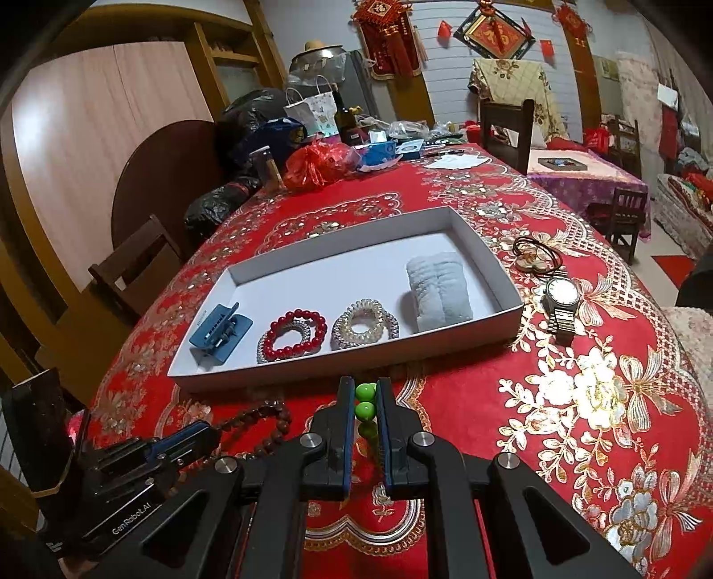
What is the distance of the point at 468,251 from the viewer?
293 mm

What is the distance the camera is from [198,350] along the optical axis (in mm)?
294

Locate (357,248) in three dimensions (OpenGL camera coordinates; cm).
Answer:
(-0.1, 9.5, -36.9)

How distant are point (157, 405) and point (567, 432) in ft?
1.323

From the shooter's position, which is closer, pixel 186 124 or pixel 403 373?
pixel 403 373

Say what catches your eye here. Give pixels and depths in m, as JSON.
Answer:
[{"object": "metal watch", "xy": [562, 299], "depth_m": 0.194}, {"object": "fluffy pale scrunchie", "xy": [439, 292], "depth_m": 0.210}, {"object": "counter", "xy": [579, 401], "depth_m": 0.140}, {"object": "shallow white cardboard tray", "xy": [311, 370], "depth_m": 0.214}]

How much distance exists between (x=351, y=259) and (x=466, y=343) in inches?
8.06

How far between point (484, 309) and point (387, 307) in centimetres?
9.3

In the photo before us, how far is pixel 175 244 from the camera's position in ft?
3.076

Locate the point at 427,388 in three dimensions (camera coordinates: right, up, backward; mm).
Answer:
(50, -52, -194)

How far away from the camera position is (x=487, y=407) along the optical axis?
167mm

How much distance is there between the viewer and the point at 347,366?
0.700ft

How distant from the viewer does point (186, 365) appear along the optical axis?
0.878 feet

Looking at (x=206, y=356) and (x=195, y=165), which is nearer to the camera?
(x=206, y=356)

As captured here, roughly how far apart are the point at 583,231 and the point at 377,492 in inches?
15.54

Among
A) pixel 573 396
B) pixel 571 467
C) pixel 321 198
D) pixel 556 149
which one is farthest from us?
pixel 556 149

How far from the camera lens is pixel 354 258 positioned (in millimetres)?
352

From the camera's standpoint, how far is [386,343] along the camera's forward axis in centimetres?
19.2
